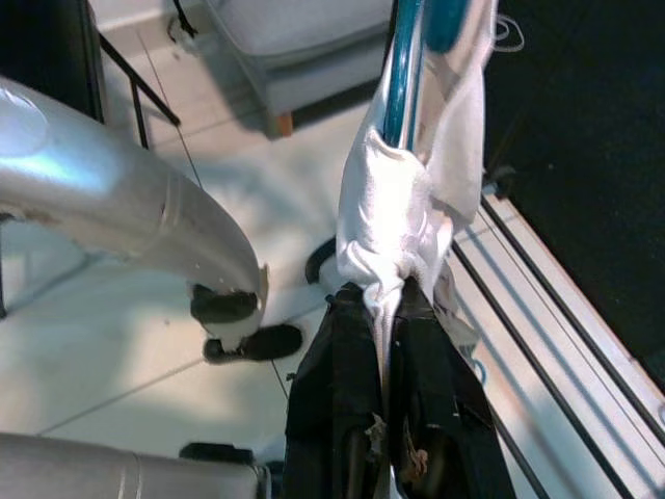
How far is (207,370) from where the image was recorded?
2.679 ft

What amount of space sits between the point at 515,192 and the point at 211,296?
2.574ft

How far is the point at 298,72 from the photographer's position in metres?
0.848

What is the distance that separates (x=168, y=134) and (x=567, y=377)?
106.7 centimetres

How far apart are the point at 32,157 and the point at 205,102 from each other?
943 millimetres

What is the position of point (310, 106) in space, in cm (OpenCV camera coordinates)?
(-6.1, -36.8, 111.2)

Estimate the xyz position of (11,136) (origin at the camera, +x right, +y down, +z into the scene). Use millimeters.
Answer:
(-188, -63, 243)

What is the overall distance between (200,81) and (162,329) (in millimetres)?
694

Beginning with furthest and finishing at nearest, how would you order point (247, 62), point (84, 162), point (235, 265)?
point (247, 62) > point (235, 265) > point (84, 162)

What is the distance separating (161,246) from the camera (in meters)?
0.346

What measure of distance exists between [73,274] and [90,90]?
44.1 cm

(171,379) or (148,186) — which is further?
(171,379)

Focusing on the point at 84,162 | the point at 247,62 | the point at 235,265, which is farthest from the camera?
the point at 247,62

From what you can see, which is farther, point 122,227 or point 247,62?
point 247,62

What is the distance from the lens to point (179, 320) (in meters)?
0.860

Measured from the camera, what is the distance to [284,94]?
34.65 inches

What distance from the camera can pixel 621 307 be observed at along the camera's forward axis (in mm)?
863

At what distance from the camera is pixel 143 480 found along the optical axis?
281 millimetres

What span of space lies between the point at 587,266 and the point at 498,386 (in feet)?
1.111

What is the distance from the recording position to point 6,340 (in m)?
0.843

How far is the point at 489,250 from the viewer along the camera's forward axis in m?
0.927

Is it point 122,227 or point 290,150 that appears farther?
point 290,150

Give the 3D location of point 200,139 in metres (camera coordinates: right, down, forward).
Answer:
(-0.339, -0.267, 1.064)
